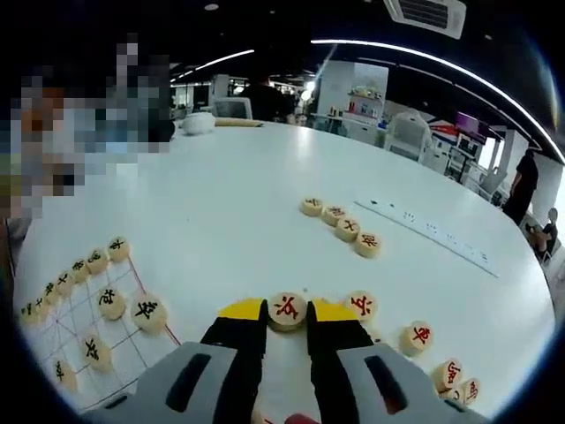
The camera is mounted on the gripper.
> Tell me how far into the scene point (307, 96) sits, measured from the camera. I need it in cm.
around 410.8 cm
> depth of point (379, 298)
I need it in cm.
around 13.1 cm
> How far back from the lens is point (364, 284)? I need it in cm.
around 14.3 cm
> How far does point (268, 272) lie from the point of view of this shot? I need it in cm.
around 14.9 cm
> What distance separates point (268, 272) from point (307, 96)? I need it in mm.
around 5036 mm
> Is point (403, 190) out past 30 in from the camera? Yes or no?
no
